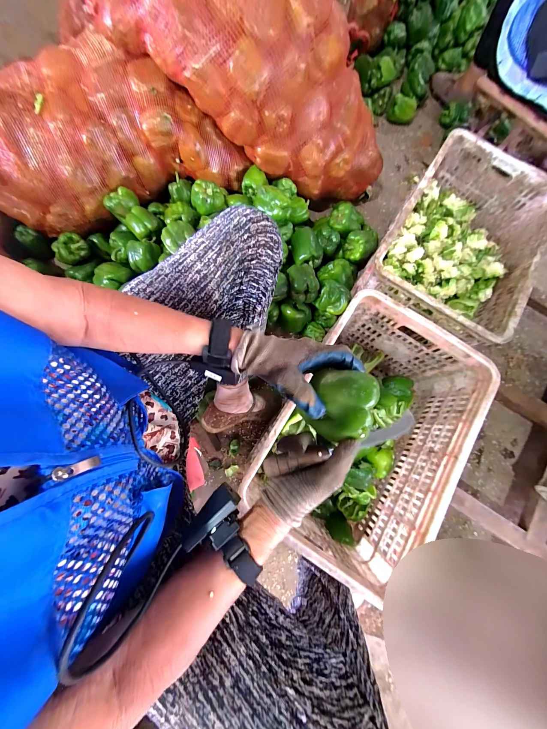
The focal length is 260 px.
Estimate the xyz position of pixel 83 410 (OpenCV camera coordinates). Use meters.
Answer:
(-0.158, 0.038, 0.213)

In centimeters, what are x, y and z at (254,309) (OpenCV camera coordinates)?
(-3.2, -9.2, 43.2)

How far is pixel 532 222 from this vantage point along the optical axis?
74.3 centimetres

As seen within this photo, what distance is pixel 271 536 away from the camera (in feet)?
0.926

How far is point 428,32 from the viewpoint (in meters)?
1.099

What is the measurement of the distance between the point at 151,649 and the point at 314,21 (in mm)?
1036

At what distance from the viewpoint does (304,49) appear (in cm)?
56.5

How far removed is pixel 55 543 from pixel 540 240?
3.505 feet

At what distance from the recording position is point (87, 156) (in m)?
0.658

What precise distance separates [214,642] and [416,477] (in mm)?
487

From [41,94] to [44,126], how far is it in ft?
0.229

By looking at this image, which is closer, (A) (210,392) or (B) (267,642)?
(B) (267,642)

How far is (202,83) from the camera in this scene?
567 mm

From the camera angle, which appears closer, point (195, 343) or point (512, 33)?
point (195, 343)

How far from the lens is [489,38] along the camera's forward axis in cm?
92.9

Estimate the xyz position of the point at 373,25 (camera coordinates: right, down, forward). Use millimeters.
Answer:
(391, -1326, 997)

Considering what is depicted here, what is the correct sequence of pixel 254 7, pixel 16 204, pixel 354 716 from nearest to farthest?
pixel 354 716 → pixel 254 7 → pixel 16 204

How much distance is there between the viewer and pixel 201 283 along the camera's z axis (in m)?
0.367

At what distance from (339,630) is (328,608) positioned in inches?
1.62

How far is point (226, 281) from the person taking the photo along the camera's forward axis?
0.372 meters

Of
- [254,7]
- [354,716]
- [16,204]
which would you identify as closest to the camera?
[354,716]

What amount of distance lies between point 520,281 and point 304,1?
775mm

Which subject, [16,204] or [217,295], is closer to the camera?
[217,295]
